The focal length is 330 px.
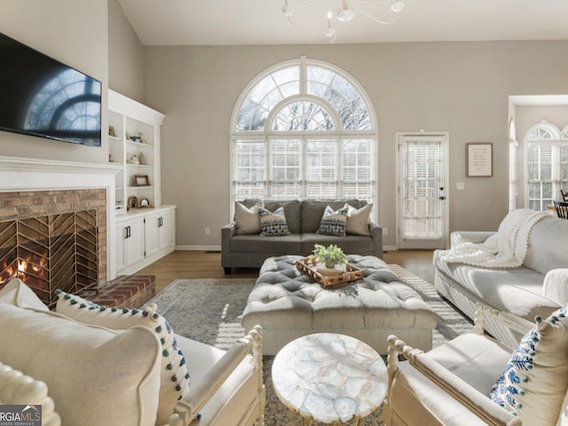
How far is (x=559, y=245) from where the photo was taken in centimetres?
233

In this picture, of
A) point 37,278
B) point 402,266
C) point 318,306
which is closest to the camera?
point 318,306

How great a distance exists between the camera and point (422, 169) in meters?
5.58

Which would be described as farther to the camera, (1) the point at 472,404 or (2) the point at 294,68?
(2) the point at 294,68

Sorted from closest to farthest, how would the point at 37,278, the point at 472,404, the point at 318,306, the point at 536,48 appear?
the point at 472,404, the point at 318,306, the point at 37,278, the point at 536,48

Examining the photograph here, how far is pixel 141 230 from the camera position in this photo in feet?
15.3

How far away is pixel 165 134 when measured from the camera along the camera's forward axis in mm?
5755

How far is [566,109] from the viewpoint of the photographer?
609 cm

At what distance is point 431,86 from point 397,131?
939 mm

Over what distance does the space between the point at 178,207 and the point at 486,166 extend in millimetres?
5321

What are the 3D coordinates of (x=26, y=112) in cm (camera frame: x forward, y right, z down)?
(256, -193, -76)

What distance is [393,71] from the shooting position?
5485mm

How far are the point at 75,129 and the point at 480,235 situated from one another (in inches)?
156

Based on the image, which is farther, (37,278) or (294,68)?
(294,68)

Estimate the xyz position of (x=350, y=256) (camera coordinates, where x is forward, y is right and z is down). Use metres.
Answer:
(3.35, 0.69, 0.45)

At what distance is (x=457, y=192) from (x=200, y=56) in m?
4.97

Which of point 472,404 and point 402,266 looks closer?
point 472,404

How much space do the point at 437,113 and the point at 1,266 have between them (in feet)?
19.4

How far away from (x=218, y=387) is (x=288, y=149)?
16.3 feet

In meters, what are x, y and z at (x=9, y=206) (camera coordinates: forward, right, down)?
(2.41, -1.93, -0.05)

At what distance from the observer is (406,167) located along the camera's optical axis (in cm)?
558

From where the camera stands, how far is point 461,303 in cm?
275

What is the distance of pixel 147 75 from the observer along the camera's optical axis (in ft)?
18.8
